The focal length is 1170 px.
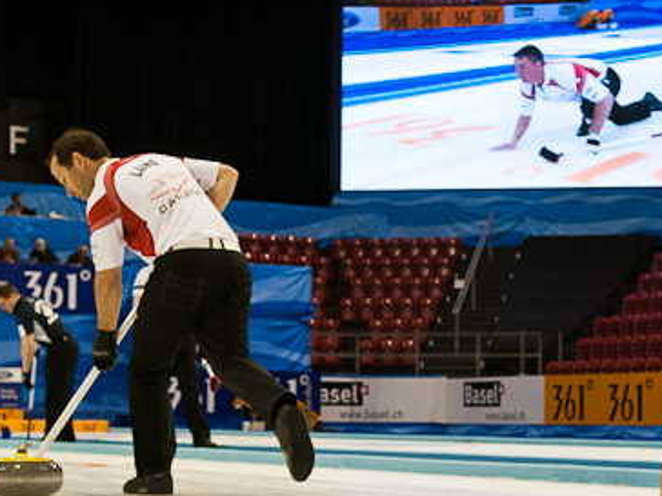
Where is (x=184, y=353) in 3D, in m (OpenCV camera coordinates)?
(-1.10, 0.80, 8.89)

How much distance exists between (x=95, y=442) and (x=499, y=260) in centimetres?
1020

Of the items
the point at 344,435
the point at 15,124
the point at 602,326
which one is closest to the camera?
the point at 344,435

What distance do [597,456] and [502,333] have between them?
27.5 ft

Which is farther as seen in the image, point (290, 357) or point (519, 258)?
point (519, 258)

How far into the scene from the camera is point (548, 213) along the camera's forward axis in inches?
734

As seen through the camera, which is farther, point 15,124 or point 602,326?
point 15,124

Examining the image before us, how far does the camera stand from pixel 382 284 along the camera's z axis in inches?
722

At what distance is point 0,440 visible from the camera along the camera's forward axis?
975cm

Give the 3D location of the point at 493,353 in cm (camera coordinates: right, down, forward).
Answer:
(230, 149, 1637)

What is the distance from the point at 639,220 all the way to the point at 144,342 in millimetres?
14653

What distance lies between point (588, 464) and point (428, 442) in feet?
16.8

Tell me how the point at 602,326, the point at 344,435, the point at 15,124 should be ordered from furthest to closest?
1. the point at 15,124
2. the point at 602,326
3. the point at 344,435

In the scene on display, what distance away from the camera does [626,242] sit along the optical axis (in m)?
17.7

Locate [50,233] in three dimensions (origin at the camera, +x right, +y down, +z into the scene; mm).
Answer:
(-3514, -172, 15086)

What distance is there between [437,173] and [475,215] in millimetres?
926

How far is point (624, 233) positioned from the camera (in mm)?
17920

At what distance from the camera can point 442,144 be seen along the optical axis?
1907 centimetres

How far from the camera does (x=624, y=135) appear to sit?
1816 centimetres

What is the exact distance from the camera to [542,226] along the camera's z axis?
1866cm

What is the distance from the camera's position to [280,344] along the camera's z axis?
14569 millimetres

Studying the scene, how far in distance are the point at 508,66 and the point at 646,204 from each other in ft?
10.4
